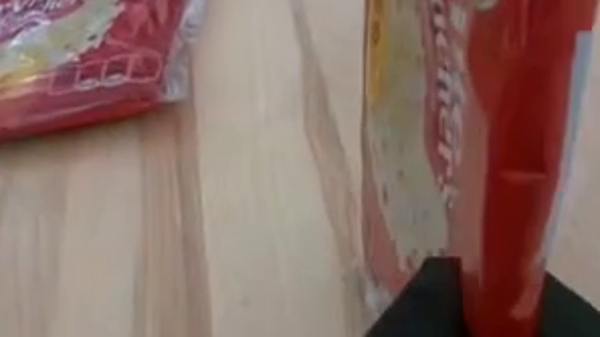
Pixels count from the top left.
Input: Need depth of point (x=332, y=204) from the camera.
1: 0.193 m
2: 0.129 m
3: 0.087 m
4: 0.058 m
Output: 1
Input: Distance of point (x=295, y=87) relative to point (x=259, y=323)?
1: 0.170 m
2: 0.089 m
3: 0.047 m
Output: 2
Input: From the camera, how far is point (x=308, y=144)?
1: 0.212 m
2: 0.083 m
3: 0.132 m
4: 0.339 m
Output: 1
Input: distance from point (x=332, y=204) to point (x=336, y=35)?
1: 0.040 m
2: 0.078 m
Output: 2
Input: Give an estimate of the distance between point (x=465, y=325) and point (x=308, y=144).
1: 0.138 m
2: 0.252 m
3: 0.041 m
4: 0.075 m
Output: 1
Input: Find the distance between point (x=259, y=323) and the camera.
1: 0.372 m
2: 0.175 m
3: 0.791 m
Output: 2
Input: Of the two, point (x=140, y=281) and point (x=465, y=325), which is closest to the camera?
1: point (x=140, y=281)
2: point (x=465, y=325)
Output: 2
Input: What's the distance from my viewpoint to point (x=295, y=87)?
1: 0.064 m
2: 0.122 m
3: 0.231 m
4: 0.438 m
Output: 3
